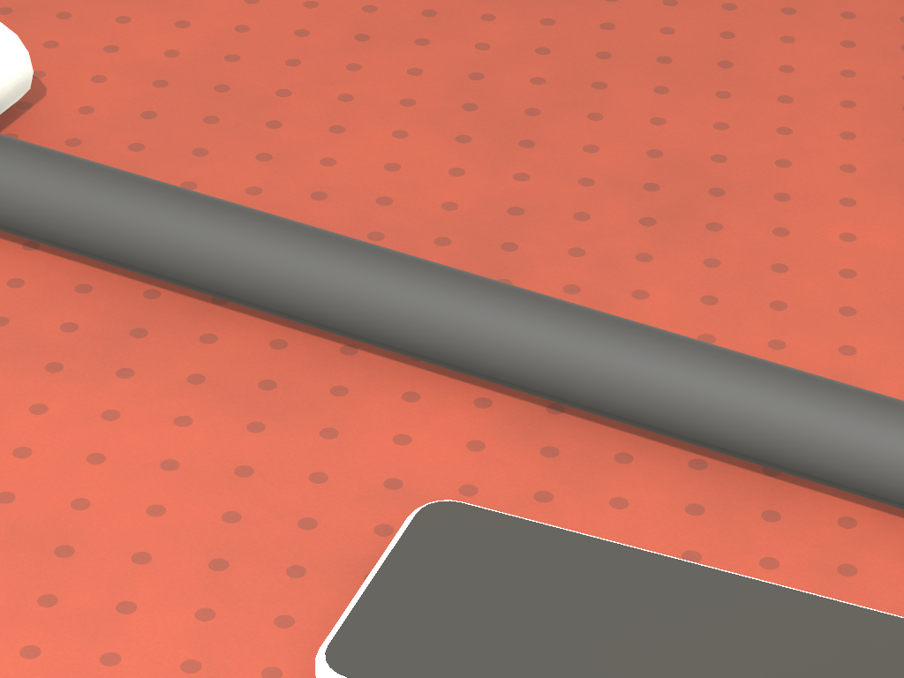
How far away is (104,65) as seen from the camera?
90.6cm

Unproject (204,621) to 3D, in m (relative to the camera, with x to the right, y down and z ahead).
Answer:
(-0.056, 0.064, 0.697)

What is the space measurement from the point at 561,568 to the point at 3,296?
0.186m

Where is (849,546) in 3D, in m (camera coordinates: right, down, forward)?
(0.094, 0.049, 0.726)

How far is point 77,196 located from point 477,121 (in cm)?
13.5

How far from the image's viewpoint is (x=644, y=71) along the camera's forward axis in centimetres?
91.1

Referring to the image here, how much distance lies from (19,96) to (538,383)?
0.664 feet

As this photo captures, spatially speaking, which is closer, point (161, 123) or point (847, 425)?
point (847, 425)

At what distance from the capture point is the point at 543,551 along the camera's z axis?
27.88 inches

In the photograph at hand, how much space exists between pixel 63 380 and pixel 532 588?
14.7 cm

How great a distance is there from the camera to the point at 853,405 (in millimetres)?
730

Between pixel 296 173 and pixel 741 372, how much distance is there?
173mm

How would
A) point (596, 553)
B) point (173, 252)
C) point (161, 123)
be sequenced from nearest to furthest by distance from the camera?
point (596, 553), point (173, 252), point (161, 123)

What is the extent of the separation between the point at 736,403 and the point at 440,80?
20.3cm

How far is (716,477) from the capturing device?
29.41 inches

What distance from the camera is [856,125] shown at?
0.888m

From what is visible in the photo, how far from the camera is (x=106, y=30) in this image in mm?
923

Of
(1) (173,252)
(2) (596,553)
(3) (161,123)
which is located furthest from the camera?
(3) (161,123)

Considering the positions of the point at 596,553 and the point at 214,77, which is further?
the point at 214,77

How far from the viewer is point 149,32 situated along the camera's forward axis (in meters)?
0.923

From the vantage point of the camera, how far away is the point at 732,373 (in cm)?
74.0

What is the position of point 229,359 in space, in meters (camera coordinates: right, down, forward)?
(-0.057, 0.005, 0.783)

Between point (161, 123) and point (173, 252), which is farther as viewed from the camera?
point (161, 123)
